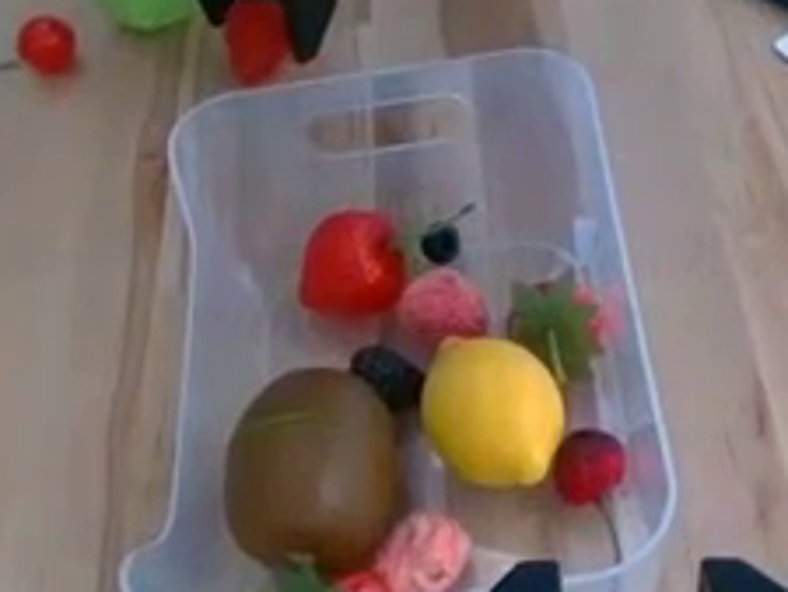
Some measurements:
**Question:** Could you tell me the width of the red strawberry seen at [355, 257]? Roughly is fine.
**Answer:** Best guess: 4 cm.

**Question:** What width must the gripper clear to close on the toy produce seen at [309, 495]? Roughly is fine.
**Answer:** I'd say 5 cm.

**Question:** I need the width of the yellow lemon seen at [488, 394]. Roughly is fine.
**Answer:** 4 cm

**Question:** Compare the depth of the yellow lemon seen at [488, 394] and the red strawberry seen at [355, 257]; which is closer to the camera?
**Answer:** The yellow lemon is the nearer one.

